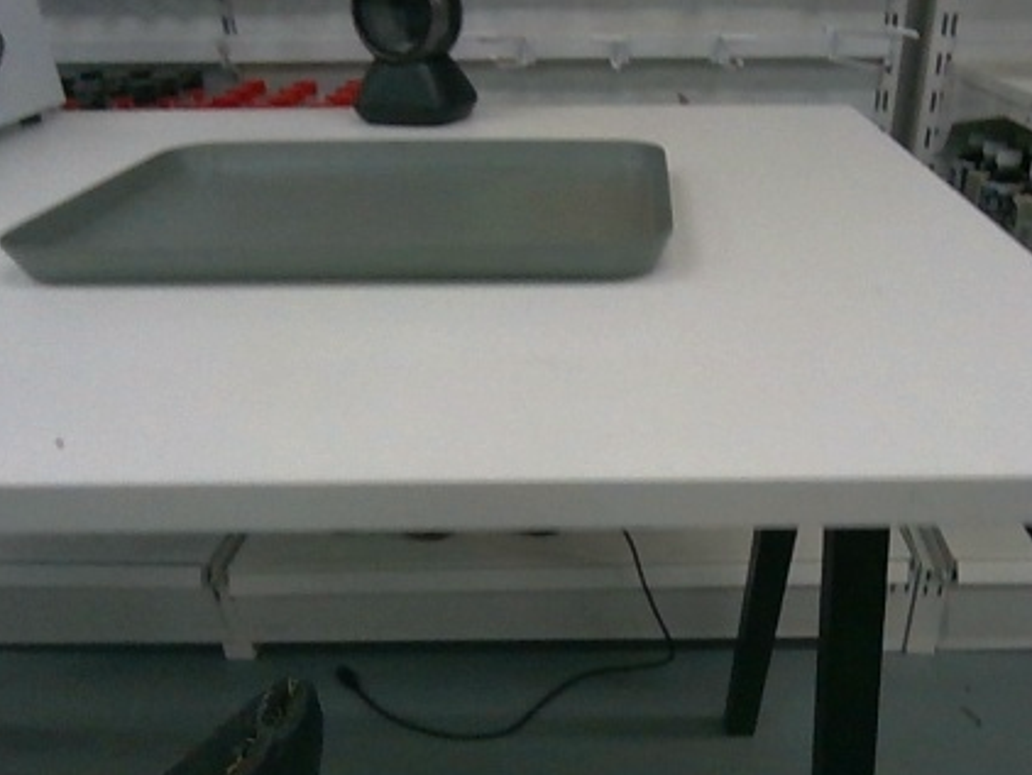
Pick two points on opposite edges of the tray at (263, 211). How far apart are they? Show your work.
Actual size: about 35.5 cm
Edge pixels: (40, 213), (668, 208)
Size in pixels = sqrt((668 - 40)^2 + (213 - 208)^2) = 628 px
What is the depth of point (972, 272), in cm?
51.1
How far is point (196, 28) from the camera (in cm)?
128.4
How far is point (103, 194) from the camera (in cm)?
59.8
